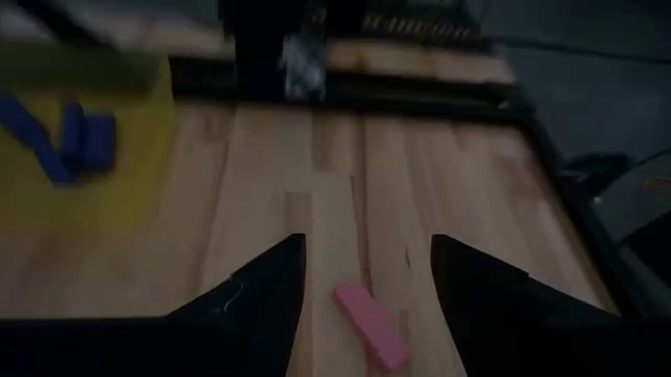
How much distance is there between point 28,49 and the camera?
355 millimetres

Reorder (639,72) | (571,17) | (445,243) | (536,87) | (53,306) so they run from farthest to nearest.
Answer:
(571,17), (639,72), (536,87), (53,306), (445,243)

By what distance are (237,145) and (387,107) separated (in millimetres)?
205

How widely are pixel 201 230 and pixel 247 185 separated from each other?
6.8 centimetres

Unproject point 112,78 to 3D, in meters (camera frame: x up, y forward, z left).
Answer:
(0.123, 0.372, 0.249)

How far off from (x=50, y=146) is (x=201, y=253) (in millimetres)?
200

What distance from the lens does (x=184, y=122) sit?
411 millimetres

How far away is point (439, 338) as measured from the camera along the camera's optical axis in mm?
287

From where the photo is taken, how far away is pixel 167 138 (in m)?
0.374

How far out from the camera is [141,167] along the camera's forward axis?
1.144 ft

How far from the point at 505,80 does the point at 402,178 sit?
0.314 meters

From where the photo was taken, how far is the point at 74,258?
29.0cm

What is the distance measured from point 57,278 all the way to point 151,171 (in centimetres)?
12.1

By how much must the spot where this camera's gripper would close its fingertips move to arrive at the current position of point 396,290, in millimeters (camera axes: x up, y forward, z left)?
(-73, 200, -42)

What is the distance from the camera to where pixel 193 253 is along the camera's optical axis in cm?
30.6

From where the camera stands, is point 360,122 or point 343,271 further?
point 360,122

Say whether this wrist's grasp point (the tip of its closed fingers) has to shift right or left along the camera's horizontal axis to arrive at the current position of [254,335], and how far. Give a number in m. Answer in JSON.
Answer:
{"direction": "left", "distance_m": 0.026}

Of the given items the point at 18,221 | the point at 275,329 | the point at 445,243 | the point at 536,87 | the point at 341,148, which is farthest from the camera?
the point at 536,87

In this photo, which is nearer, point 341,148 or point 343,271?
point 343,271

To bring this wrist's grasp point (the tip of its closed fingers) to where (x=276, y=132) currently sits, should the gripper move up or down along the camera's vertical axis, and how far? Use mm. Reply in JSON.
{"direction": "up", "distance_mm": 89}

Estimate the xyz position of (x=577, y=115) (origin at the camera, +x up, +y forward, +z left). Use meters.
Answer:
(0.455, 2.072, -1.463)

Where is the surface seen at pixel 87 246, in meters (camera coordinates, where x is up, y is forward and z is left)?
(-0.050, 0.298, 0.222)

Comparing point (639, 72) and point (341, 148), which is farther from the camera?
point (639, 72)

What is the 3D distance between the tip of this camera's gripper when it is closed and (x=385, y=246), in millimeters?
233

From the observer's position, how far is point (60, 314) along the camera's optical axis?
0.261 meters

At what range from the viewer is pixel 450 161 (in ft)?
1.395

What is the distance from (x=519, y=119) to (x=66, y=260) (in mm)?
547
